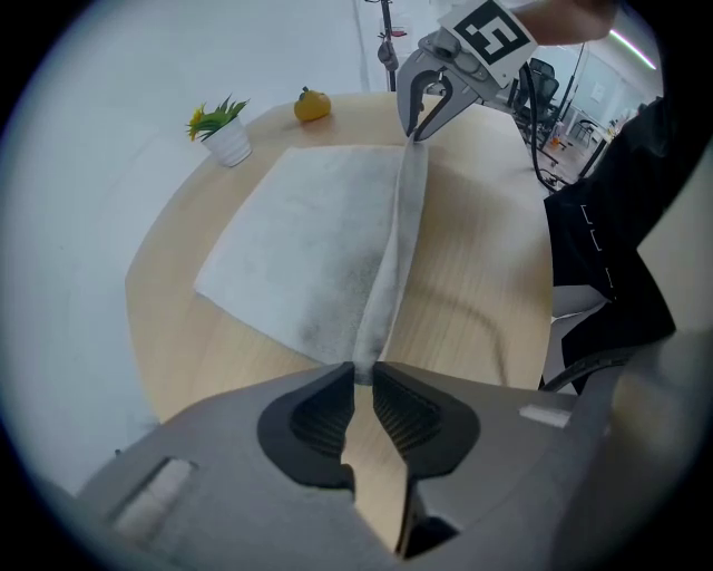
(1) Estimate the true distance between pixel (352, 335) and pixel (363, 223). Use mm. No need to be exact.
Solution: 112 mm
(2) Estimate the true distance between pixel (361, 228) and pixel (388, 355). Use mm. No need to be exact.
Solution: 123 mm
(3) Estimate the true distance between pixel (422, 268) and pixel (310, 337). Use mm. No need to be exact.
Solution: 115 mm
